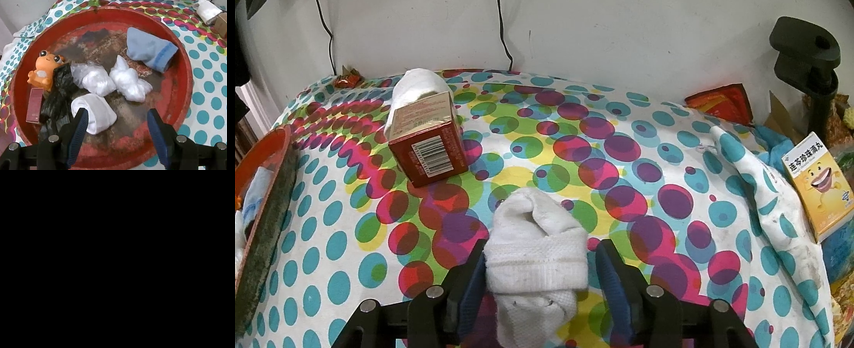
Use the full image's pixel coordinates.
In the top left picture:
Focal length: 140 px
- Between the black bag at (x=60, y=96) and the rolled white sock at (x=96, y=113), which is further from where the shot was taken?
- Looks like the black bag.
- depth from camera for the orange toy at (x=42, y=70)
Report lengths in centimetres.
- I'd estimate 22.4 centimetres.
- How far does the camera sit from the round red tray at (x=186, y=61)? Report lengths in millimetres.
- 206 millimetres.
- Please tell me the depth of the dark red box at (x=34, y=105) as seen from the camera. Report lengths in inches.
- It's roughly 7.9 inches from the lens.
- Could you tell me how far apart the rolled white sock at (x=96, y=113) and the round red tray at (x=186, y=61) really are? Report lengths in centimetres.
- Straight line: 15.5 centimetres.
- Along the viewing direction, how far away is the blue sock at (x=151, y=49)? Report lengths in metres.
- 0.225 metres.
